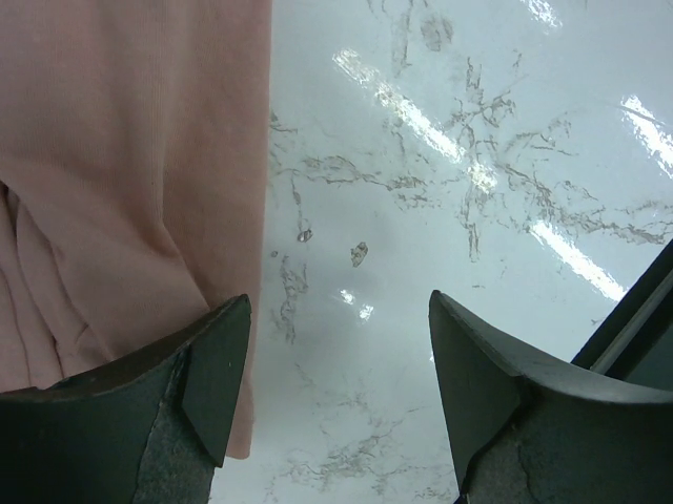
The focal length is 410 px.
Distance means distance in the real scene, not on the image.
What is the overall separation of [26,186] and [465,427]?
0.498 ft

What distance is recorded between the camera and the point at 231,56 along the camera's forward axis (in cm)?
14.1

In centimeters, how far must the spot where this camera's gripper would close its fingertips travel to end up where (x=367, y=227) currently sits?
4.2

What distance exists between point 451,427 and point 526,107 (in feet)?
0.45

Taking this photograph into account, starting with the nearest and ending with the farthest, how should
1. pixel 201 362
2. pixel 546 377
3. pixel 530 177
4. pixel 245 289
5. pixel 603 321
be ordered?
pixel 546 377
pixel 201 362
pixel 245 289
pixel 530 177
pixel 603 321

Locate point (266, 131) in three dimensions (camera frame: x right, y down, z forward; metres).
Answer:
(-0.028, -0.045, 0.151)

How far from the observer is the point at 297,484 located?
0.21 m

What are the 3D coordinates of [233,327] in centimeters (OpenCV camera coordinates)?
(-3.4, 2.3, 12.8)

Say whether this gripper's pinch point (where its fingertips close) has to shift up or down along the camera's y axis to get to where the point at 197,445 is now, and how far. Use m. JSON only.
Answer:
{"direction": "down", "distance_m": 0.027}

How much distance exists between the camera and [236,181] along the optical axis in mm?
152

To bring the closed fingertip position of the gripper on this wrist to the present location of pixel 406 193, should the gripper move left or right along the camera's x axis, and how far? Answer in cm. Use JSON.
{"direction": "right", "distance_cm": 2.9}

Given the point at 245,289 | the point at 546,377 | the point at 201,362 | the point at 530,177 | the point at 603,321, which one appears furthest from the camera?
the point at 603,321

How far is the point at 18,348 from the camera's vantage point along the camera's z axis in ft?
0.49

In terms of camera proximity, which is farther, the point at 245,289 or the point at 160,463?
the point at 245,289

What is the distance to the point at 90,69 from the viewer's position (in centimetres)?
12.7

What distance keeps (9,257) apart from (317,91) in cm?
12.3

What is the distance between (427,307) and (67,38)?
0.17 metres

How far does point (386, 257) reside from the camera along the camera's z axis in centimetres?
18.2

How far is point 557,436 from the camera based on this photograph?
6.1cm

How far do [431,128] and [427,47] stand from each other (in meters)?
0.03

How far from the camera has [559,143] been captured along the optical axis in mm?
185

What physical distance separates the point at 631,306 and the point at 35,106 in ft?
0.92

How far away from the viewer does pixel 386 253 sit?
181 mm

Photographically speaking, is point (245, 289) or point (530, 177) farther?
point (530, 177)

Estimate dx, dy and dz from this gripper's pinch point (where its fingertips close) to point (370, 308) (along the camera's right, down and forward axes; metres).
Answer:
(0.014, 0.006, 0.038)

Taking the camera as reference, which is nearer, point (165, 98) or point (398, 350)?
point (165, 98)

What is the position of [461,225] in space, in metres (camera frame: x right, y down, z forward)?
(0.053, -0.013, 0.185)
